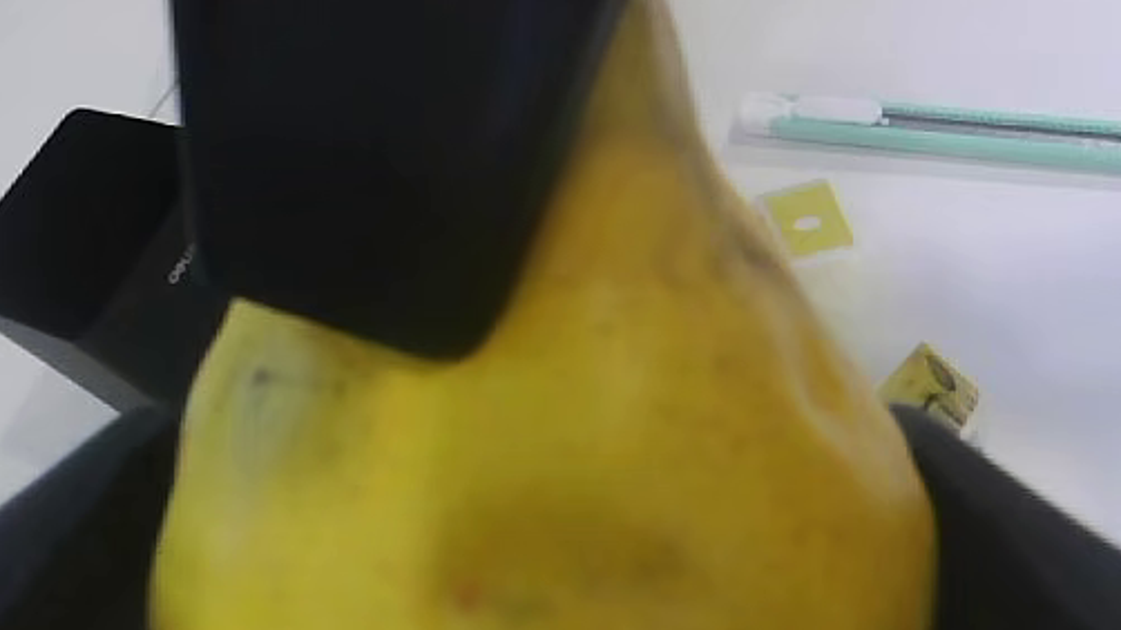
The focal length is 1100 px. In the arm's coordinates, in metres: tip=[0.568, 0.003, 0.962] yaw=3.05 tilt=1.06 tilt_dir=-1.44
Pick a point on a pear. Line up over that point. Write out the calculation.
Pear: at (541, 546)
Going straight down, the gripper lands at: (517, 486)
Gap right in the image ~ 0.016 m
Gap up in the image ~ -0.022 m
Image right, in the arm's axes = (cos(yaw), sin(yaw)) = (cos(3.05), sin(3.05)) = (-0.996, 0.091)
Image up, in the arm's axes = (-sin(yaw), cos(yaw)) = (-0.091, -0.996)
Move = gap right * image right + gap up * image up = 0.016 * (-0.996, 0.091) + (-0.022) * (-0.091, -0.996) = (-0.014, 0.023) m
Target = tip + move = (0.568, 0.003) + (-0.014, 0.023) = (0.554, 0.026) m
Length of the move = sqrt((-0.014)**2 + 0.023**2) = 0.027 m
Already lined up (within 0.02 m)? 0.027 >= 0.02, so no
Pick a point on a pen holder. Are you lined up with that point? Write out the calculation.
Pen holder: at (83, 258)
Going straight down, the gripper lands at: (517, 486)
Gap right in the image ~ -0.176 m
Gap up in the image ~ 0.136 m
Image right, in the arm's axes = (cos(yaw), sin(yaw)) = (cos(3.05), sin(3.05)) = (-0.996, 0.091)
Image up, in the arm's axes = (-sin(yaw), cos(yaw)) = (-0.091, -0.996)
Move = gap right * image right + gap up * image up = -0.176 * (-0.996, 0.091) + 0.136 * (-0.091, -0.996) = (0.163, -0.151) m
Target = tip + move = (0.568, 0.003) + (0.163, -0.151) = (0.731, -0.148) m
Length of the move = sqrt(0.163**2 + (-0.151)**2) = 0.222 m
Lined up (within 0.02 m)? 0.222 >= 0.02, so no
